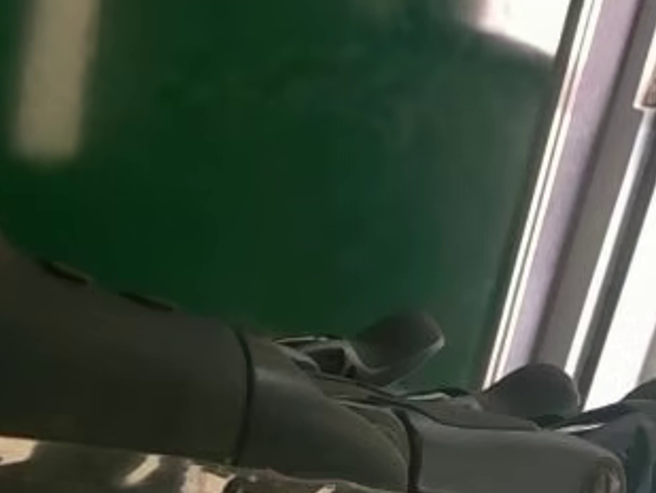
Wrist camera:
Q1. Estimate depth: the point at <264, 41>.
A: 4.214 m
B: 1.988 m
C: 0.938 m
D: 0.443 m
A1. D

Q2. Is the camera closer to the point at <555, 71> than to the point at <200, 185>?
A: Yes
B: No
A2. B

Q3. What's the length of the vector from the point at <359, 122> to the point at <555, 71>?
A: 0.651 m
B: 0.407 m
C: 1.040 m
D: 0.254 m
A3. D

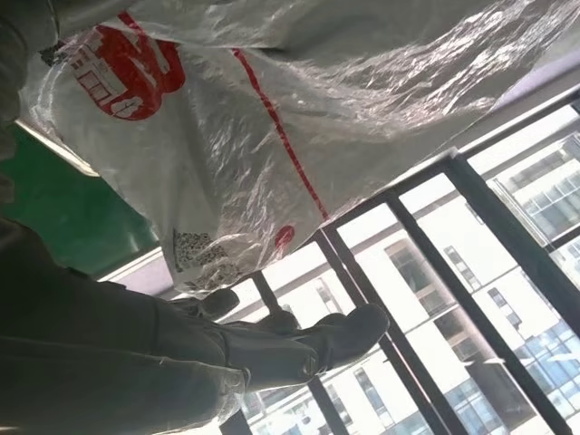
Q4. Estimate depth: the point at <526, 392>.
A: 4.289 m
B: 2.330 m
C: 1.266 m
A4. B

Q5. Is the camera closer to the point at <535, 356> than to the point at <440, 176>?
A: No
B: Yes
A5. B

Q6. What's the length of the vector from the point at <535, 356> to the point at <437, 206>?
A: 0.802 m
B: 0.567 m
C: 1.607 m
D: 1.136 m
A6. D

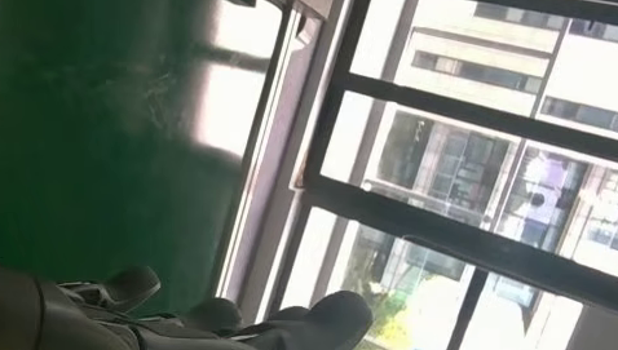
Q7. Estimate depth: the point at <459, 175>.
A: 0.545 m
B: 2.636 m
C: 1.199 m
D: 0.248 m
A7. B

Q8. What's the length of the vector from the point at <371, 244> to the point at <476, 287>?
A: 0.490 m
B: 0.264 m
C: 1.691 m
D: 0.910 m
A8. A

